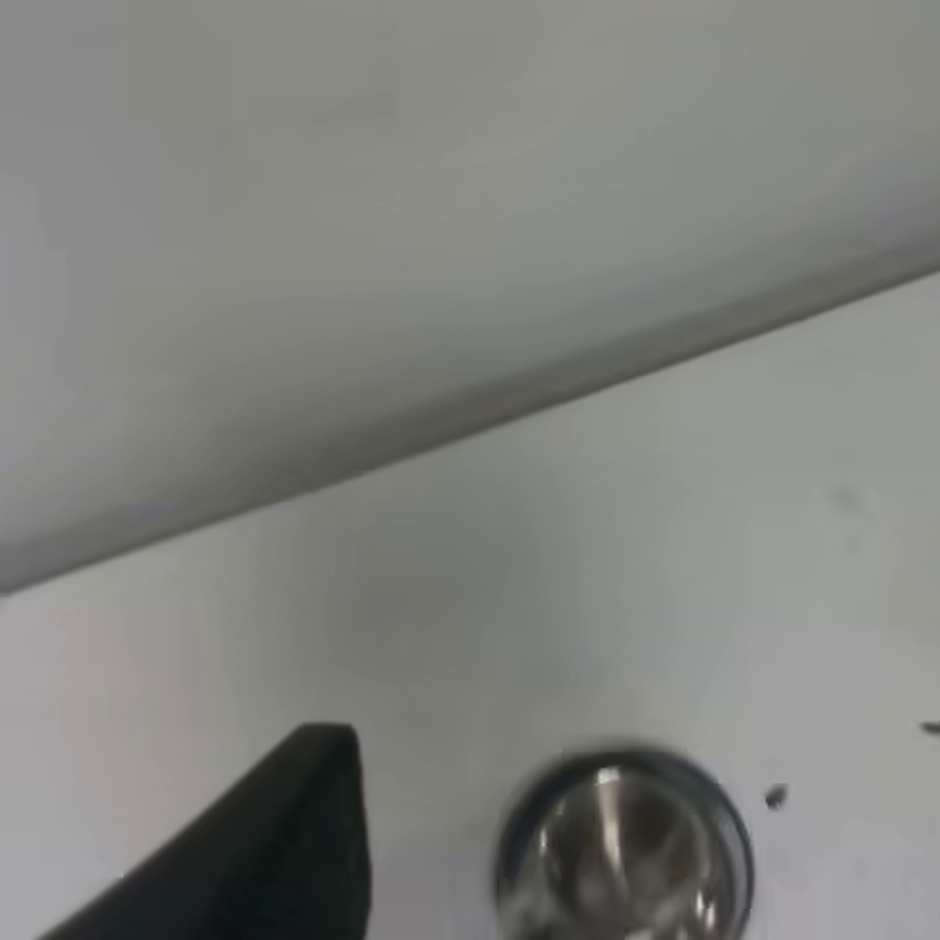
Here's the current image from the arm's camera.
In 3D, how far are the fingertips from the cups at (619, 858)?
32.5 cm
